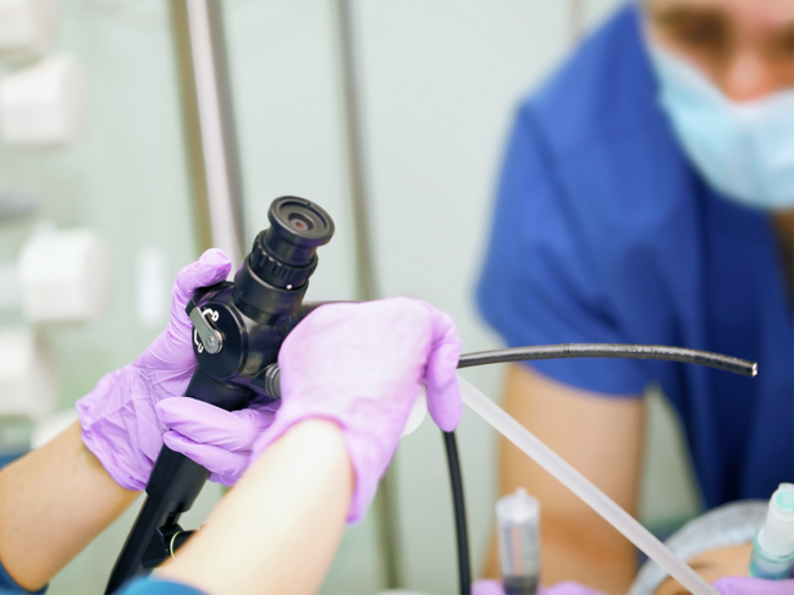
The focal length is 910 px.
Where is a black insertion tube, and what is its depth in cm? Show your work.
Pixel: (612, 353)
Edge pixels: (461, 356), (756, 365)
Size in the image = √((756 − 461)² + (365 − 356)²) = 295 px
True size ≈ 14.3 cm
Distance from the camera = focal length × true size / size in the image = 910 × 14.3 / 295 = 44.1 cm
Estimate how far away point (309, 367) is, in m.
0.411
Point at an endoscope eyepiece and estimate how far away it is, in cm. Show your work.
Pixel: (282, 259)
Edge pixels: (253, 318), (310, 202)
Size in the image = √((310 − 253)² + (318 − 202)²) = 129 px
True size ≈ 5.8 cm
Distance from the camera = focal length × true size / size in the image = 910 × 5.8 / 129 = 40.9 cm
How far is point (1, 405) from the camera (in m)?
0.722
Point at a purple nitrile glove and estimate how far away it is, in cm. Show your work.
Pixel: (147, 386)
Edge pixels: (105, 469), (215, 249)
Size in the image = √((215 − 105)² + (469 − 249)²) = 246 px
True size ≈ 13.6 cm
Distance from the camera = focal length × true size / size in the image = 910 × 13.6 / 246 = 50.3 cm
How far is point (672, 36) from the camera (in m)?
0.690
